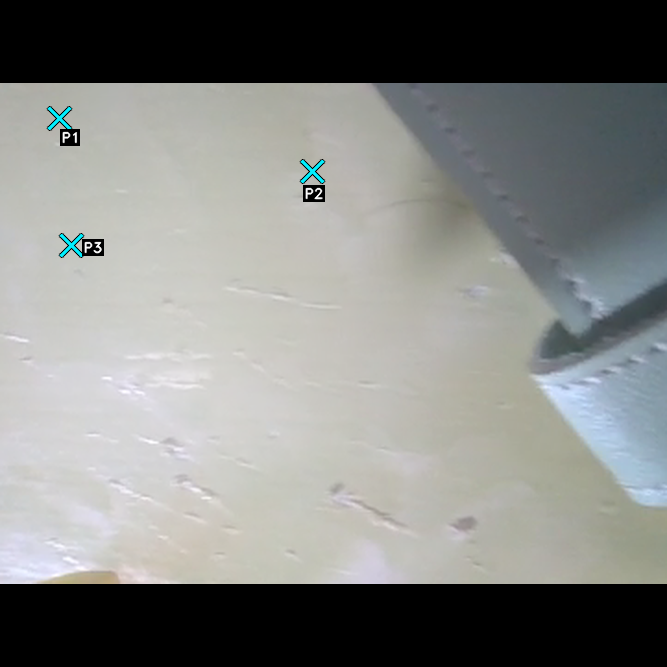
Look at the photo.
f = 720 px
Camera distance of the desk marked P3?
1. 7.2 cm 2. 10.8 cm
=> 2.
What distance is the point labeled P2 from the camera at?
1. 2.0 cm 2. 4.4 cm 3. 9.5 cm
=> 3.
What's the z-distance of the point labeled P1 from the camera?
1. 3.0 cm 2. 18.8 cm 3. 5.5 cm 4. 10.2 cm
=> 4.
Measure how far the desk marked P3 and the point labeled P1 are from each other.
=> 1.8 cm
